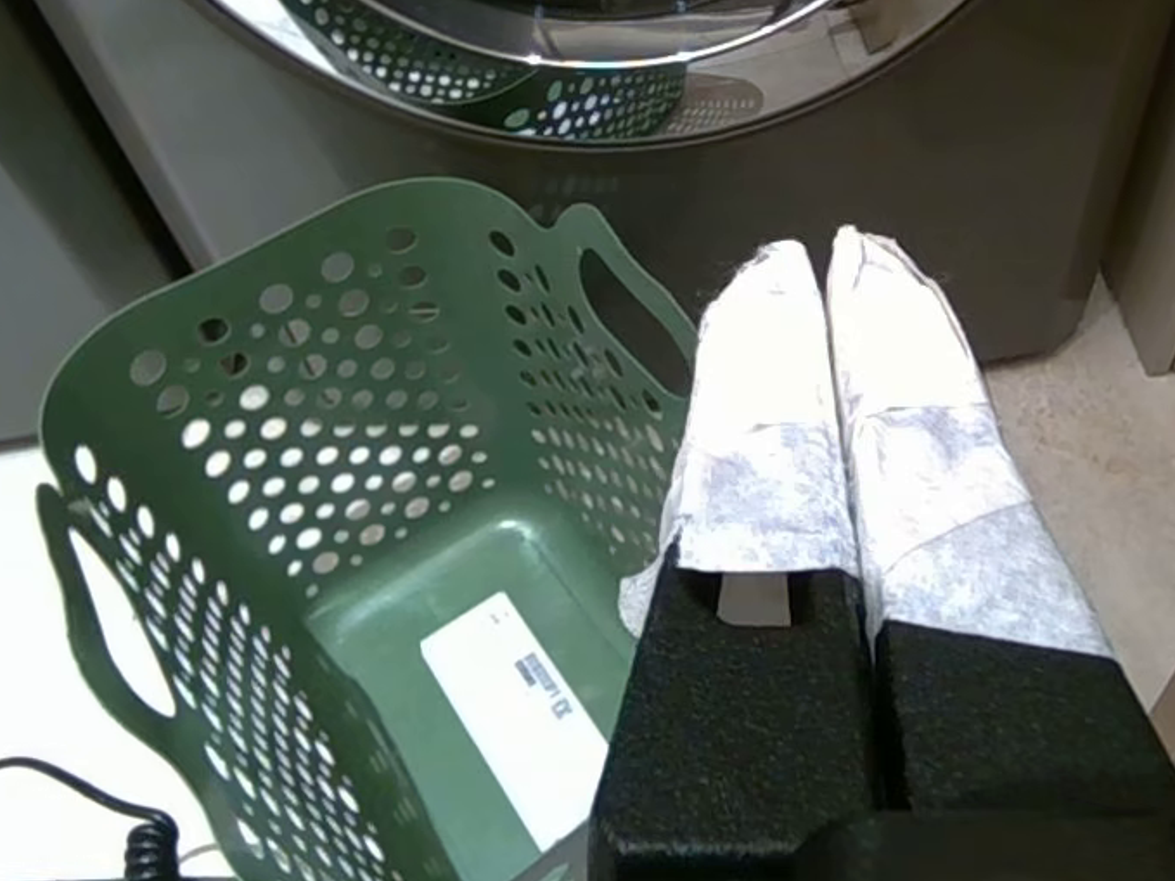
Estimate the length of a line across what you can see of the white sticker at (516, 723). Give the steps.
Physical size ≈ 6.8 cm
Endpoints: (478, 747), (571, 690)
Apparent size = √((571 - 478)² + (747 - 690)²) = 109 px
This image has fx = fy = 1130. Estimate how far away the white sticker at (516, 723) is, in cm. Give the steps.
Distance = focal length × physical size / apparent size = 1130 × 6.8 / 109 = 70.5 cm
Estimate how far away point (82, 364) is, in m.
0.568
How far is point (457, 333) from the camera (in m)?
0.713
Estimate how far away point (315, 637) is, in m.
0.769
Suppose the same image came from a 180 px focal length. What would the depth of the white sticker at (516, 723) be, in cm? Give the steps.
Distance = focal length × physical size / apparent size = 180 × 6.8 / 109 = 11.2 cm
